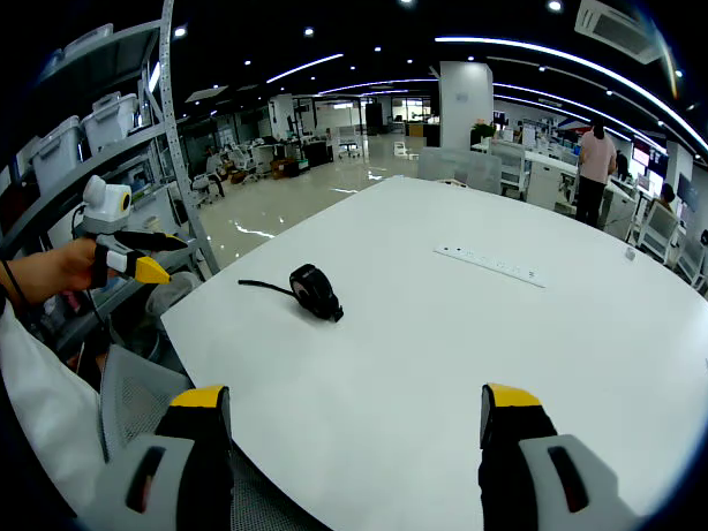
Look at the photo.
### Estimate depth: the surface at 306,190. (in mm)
Looks like 3769 mm.

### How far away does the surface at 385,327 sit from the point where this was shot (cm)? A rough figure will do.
Roughly 40 cm from the viewpoint.

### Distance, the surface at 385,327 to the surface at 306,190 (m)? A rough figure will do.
roughly 3.71 m

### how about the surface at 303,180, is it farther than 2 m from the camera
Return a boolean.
true

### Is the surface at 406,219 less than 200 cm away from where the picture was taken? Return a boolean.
true

